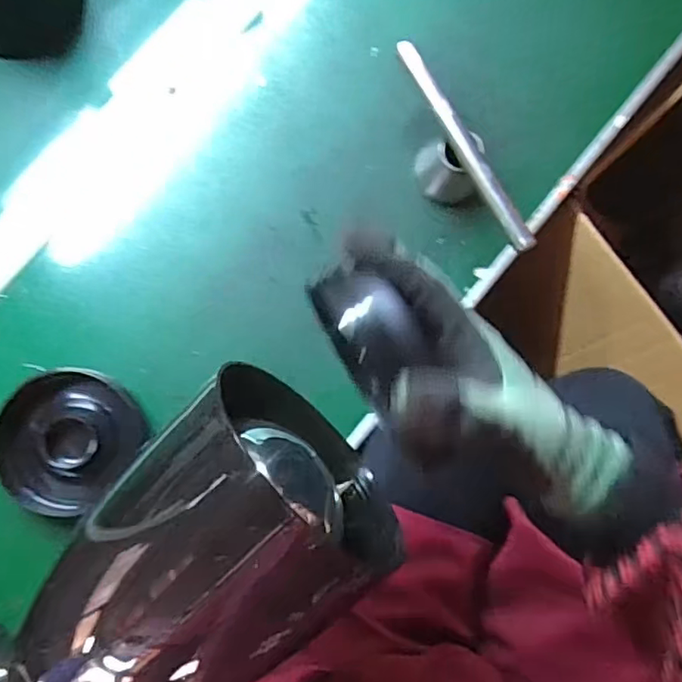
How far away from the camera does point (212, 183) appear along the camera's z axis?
0.532 m

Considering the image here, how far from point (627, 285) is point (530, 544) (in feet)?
0.950

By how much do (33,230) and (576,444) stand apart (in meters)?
0.519

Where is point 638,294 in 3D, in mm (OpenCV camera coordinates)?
(299, -47, 581)

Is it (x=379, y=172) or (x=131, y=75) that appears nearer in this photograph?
(x=379, y=172)

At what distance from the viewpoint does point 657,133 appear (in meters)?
0.869

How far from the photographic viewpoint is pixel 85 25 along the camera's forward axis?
56.5 cm

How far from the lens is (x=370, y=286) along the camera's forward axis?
0.913 feet

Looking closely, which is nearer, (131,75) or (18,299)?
(18,299)

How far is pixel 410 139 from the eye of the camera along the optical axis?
548 millimetres

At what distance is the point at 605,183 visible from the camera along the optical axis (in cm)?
93.4

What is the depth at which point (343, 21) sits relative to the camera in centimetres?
56.0

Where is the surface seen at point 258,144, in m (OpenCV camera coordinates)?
(-0.077, -0.184, 0.540)

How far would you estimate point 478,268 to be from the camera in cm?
54.7

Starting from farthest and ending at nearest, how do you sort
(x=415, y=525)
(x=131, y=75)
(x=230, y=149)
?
1. (x=131, y=75)
2. (x=230, y=149)
3. (x=415, y=525)

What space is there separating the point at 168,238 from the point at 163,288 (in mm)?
46

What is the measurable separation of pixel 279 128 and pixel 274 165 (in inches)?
1.40

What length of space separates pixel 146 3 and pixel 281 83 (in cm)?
18.2

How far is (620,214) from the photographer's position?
927 millimetres

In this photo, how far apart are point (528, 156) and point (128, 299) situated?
42.2 centimetres

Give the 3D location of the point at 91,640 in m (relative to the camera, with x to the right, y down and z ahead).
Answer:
(-0.126, 0.151, 0.292)

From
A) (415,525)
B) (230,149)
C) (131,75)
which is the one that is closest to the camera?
(415,525)

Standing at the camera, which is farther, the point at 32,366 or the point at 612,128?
the point at 612,128
